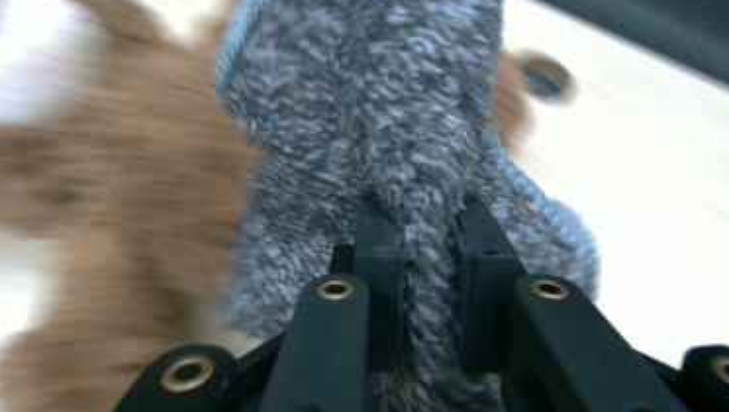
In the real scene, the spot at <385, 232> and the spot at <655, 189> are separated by 280 mm, point to point.
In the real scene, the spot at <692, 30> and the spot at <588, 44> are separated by 1433 mm, point to point.
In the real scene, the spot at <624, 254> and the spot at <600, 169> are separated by 62 mm, point to point.
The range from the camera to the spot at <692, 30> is 1360 mm.
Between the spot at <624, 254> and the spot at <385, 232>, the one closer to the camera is the spot at <385, 232>.
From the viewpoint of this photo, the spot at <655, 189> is 284 mm away.
